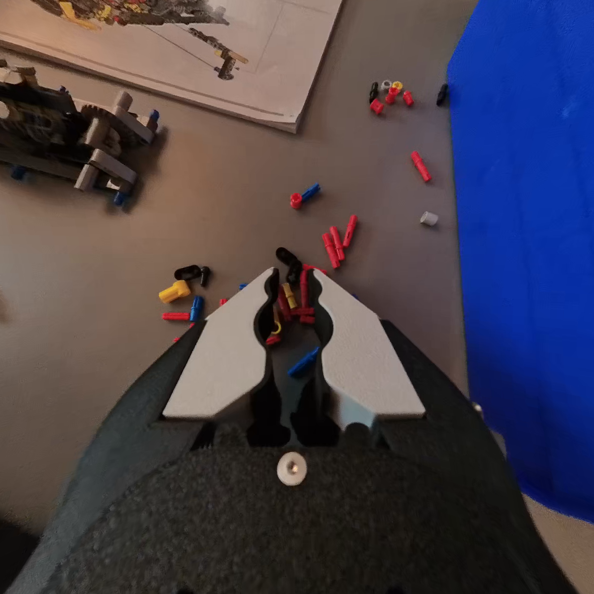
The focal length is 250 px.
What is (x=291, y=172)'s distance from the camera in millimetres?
174

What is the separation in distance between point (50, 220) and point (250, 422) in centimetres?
18.5

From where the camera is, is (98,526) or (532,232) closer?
(98,526)

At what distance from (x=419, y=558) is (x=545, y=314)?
108 millimetres

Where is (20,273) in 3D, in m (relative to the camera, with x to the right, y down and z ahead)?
(-0.165, -0.014, 0.148)

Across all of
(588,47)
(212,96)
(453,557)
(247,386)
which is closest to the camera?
(453,557)

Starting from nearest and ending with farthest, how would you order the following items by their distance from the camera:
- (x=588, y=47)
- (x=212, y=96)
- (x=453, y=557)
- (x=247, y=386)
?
(x=453, y=557) < (x=247, y=386) < (x=588, y=47) < (x=212, y=96)

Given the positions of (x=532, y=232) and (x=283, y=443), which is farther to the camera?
(x=283, y=443)

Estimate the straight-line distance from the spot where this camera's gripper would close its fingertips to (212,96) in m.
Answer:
0.147

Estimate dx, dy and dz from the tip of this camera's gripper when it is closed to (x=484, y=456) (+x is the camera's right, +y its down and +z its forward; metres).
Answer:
(0.042, 0.050, -0.097)

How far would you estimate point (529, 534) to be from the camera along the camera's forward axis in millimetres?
44

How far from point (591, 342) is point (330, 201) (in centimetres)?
14.1

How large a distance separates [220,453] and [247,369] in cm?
2.6

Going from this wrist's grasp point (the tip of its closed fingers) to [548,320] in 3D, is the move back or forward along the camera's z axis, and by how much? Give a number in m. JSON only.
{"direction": "back", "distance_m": 0.052}

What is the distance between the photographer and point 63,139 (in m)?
0.151

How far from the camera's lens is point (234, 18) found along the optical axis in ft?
0.651

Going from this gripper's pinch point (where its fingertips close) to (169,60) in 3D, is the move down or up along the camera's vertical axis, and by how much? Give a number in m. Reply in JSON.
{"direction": "up", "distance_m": 0.161}

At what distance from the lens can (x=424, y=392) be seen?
6.9 cm

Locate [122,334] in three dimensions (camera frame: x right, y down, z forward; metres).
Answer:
(-0.101, 0.022, 0.144)

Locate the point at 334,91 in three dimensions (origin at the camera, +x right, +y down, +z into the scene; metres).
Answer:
(0.029, -0.157, 0.191)

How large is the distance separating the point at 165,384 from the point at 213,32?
263mm

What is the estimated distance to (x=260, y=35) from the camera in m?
0.196

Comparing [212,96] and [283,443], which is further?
[212,96]

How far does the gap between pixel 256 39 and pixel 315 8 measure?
0.060 metres

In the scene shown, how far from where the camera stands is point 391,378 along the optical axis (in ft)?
0.238

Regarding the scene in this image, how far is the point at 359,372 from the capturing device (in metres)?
0.074

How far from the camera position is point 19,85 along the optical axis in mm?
127
